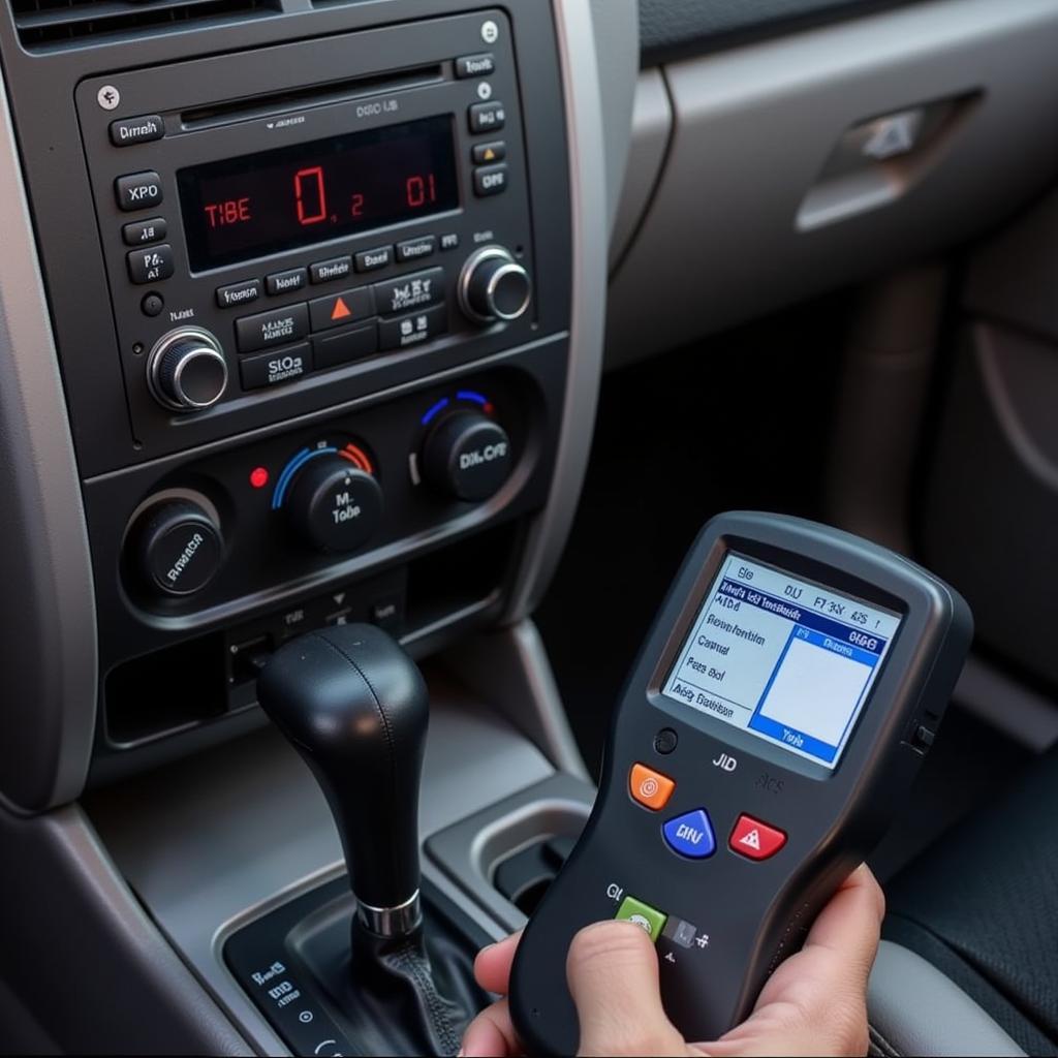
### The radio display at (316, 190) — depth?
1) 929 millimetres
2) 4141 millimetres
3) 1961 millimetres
1

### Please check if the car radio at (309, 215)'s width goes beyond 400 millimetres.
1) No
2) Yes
1

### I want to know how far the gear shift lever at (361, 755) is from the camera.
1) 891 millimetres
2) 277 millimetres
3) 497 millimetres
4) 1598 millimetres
1

